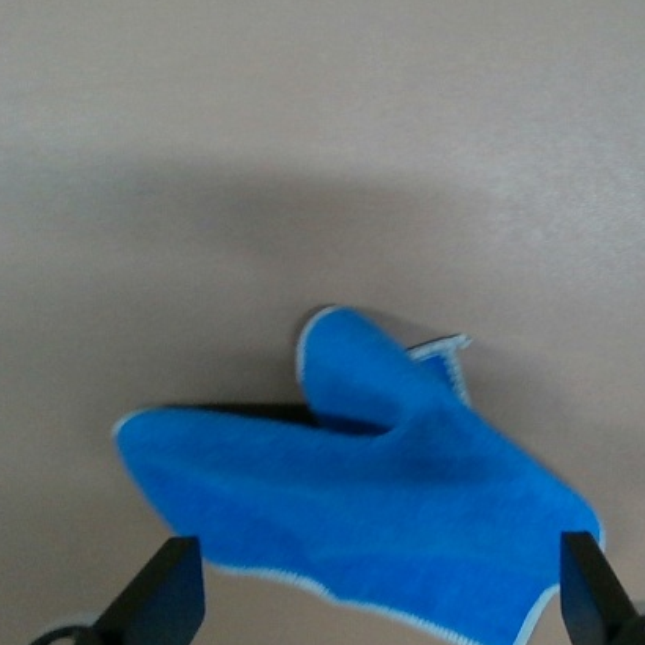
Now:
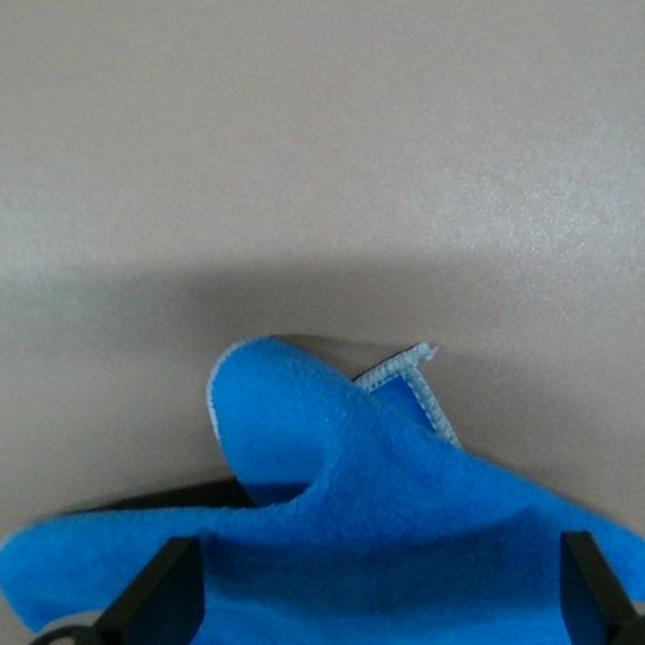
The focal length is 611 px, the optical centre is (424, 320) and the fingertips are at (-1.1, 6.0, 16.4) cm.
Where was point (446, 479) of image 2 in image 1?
[474, 439]
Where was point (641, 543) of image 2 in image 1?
[585, 506]
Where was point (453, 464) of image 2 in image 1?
[480, 431]
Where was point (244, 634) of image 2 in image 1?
[297, 515]
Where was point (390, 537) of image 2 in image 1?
[432, 470]
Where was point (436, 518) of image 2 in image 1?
[463, 463]
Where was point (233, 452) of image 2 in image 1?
[315, 389]
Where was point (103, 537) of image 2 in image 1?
[220, 431]
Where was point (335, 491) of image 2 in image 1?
[407, 436]
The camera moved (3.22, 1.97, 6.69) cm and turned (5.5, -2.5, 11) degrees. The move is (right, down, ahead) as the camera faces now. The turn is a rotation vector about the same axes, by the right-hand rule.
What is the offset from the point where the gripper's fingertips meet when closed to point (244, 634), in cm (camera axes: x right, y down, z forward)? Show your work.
Same point in image 1: (297, 515)
Lens distortion: small
With the camera's turn undone = (297, 515) rotated by (-5.5, 2.5, -11) degrees = (367, 599)
Disparity in x = 367 - 244 = 123 px
Pixels from centre = 367 - 424 = -57 px
Depth = (focal length × move right - pixels from centre × move ahead) / disparity = (611 × 3.22 - (-57) × 6.69) / 123 = (1967.42 - (-381.33)) / 123 = 2348.75 / 123 = 19.1 cm
Right of the camera = (x - centre x) × depth / focal length = (244 - 424) × 19.1 / 611 = -5.6 cm
Down from the camera = (y - centre y) × depth / focal length = (634 - 320) × 19.1 / 611 = 9.8 cm
From the fingertips = (right, down, depth) - fingertips = (-5.6, 9.8, 19.1) - (-1.1, 6.0, 16.4) = (-4.5, 3.8, 2.7) cm
Would the fingertips close on that exact spot? no
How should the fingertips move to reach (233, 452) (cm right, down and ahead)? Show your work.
Same point in image 1: (315, 389)
Lens distortion: small
With the camera's turn undone = (315, 389) rotated by (-5.5, 2.5, -11) degrees = (361, 466)
Disparity in x = 361 - 233 = 128 px
Pixels from centre = 361 - 424 = -63 px
Depth = (focal length × move right - pixels from centre × move ahead) / disparity = (611 × 3.22 - (-63) × 6.69) / 128 = (1967.42 - (-421.47)) / 128 = 2388.89 / 128 = 18.7 cm
Right of the camera = (x - centre x) × depth / focal length = (233 - 424) × 18.7 / 611 = -5.8 cm
Down from the camera = (y - centre y) × depth / focal length = (452 - 320) × 18.7 / 611 = 4.0 cm
From the fingertips = (right, down, depth) - fingertips = (-5.8, 4.0, 18.7) - (-1.1, 6.0, 16.4) = (-4.7, -2.0, 2.3) cm
Would the fingertips close on that exact spot? no
